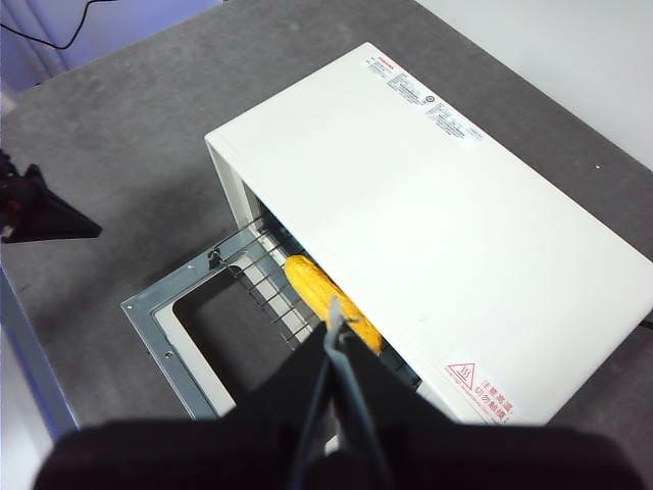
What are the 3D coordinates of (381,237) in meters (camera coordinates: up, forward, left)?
(0.005, 0.364, -0.037)

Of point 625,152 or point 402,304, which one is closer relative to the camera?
point 402,304

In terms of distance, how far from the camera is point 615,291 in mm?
338

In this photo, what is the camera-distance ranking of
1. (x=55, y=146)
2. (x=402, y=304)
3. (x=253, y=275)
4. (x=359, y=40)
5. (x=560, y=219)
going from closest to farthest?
(x=402, y=304)
(x=560, y=219)
(x=253, y=275)
(x=55, y=146)
(x=359, y=40)

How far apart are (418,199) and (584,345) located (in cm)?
16.0

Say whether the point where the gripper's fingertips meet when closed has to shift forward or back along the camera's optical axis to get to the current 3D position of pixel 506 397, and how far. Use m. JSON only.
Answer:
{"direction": "forward", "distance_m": 0.168}

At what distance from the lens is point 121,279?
56.5 centimetres

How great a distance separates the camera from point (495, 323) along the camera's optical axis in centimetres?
32.7

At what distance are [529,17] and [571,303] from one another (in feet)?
1.668

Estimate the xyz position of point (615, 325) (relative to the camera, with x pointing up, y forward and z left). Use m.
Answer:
(-0.058, 0.326, -0.198)

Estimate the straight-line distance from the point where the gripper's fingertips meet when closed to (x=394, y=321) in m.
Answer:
0.203

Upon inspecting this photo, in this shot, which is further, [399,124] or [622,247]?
[399,124]

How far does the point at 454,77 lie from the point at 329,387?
0.717 meters

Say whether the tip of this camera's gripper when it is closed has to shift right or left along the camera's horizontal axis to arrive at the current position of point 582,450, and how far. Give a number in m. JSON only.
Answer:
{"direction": "right", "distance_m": 0.029}

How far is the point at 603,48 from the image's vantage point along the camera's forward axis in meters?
0.603

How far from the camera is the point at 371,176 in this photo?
15.47 inches

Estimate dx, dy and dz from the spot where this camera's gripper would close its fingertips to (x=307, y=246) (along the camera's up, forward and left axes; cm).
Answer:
(2.4, 22.9, 2.1)

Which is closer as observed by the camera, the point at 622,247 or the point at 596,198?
the point at 622,247

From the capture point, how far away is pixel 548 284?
0.342 meters

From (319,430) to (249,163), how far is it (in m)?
0.330

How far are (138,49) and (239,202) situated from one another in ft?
1.392

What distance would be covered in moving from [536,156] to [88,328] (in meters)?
0.623

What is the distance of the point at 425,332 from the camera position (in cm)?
32.6

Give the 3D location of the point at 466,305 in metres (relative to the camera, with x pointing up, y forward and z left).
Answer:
(-0.045, 0.334, -0.096)

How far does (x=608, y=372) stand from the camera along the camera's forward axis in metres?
0.514

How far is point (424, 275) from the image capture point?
0.347 metres

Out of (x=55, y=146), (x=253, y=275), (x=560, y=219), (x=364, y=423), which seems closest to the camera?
(x=364, y=423)
